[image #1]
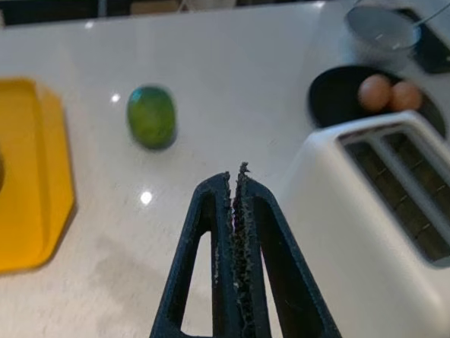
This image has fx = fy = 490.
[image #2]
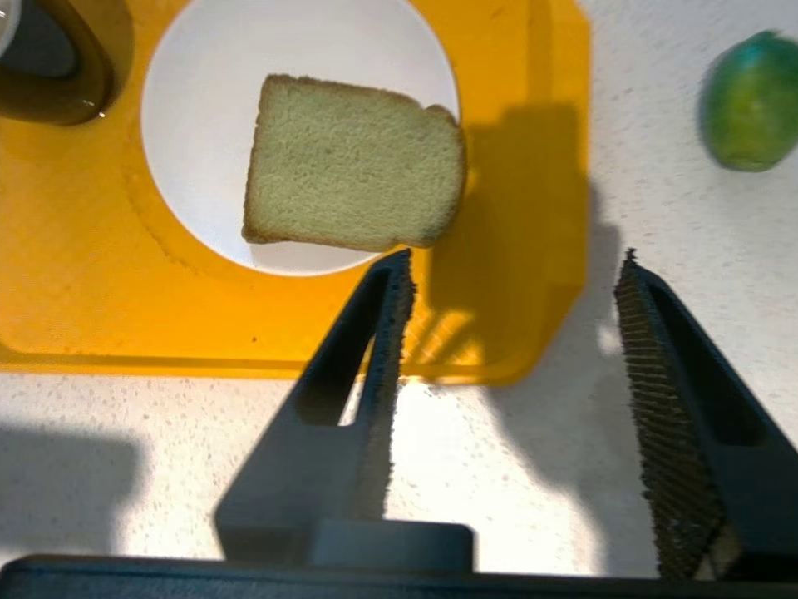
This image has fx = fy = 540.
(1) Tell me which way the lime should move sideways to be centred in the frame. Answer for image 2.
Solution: left
